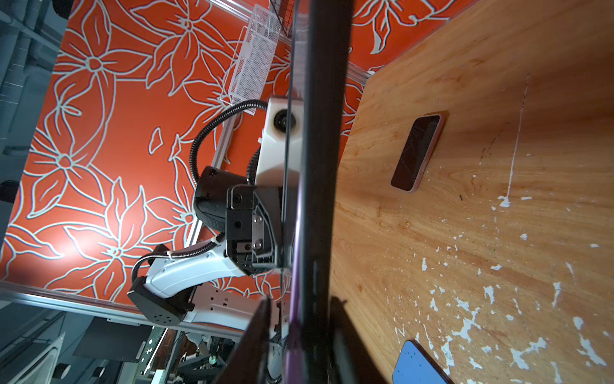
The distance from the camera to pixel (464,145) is 0.350 m.
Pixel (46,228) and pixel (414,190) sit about 1.045 m from each other.
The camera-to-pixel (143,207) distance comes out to 0.722 m.
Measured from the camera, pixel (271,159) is 0.202 m away.
